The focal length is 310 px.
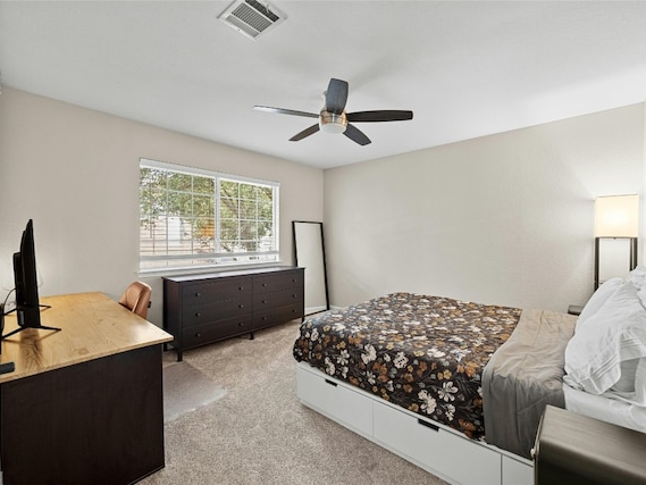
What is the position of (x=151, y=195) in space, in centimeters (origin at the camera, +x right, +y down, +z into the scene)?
(-197, -54, 365)

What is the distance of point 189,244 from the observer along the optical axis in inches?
156

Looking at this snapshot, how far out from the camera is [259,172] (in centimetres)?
467

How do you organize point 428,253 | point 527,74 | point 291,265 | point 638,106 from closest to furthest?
point 527,74 < point 638,106 < point 428,253 < point 291,265

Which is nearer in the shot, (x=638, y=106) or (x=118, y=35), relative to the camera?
(x=118, y=35)

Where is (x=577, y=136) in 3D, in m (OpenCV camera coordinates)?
(2.68, -1.11, 3.16)

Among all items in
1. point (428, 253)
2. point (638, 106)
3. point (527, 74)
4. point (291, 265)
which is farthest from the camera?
point (291, 265)

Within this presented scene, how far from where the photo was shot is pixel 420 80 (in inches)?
96.2

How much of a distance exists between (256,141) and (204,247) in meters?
1.54

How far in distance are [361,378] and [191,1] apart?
7.96ft

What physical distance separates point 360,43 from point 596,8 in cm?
132

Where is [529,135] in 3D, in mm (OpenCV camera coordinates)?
(2368, -1222, 3454)

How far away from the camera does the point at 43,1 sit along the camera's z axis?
1.72 m

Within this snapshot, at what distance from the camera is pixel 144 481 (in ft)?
5.69

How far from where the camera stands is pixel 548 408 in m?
1.21

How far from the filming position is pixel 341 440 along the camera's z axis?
2054mm

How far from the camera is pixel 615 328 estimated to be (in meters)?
1.25

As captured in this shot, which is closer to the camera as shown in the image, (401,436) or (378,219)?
(401,436)

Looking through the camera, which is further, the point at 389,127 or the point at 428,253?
the point at 428,253

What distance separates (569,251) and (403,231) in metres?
1.99

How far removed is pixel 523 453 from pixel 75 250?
383 centimetres

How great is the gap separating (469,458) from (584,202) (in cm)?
294

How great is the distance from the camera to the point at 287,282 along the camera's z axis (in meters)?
4.48
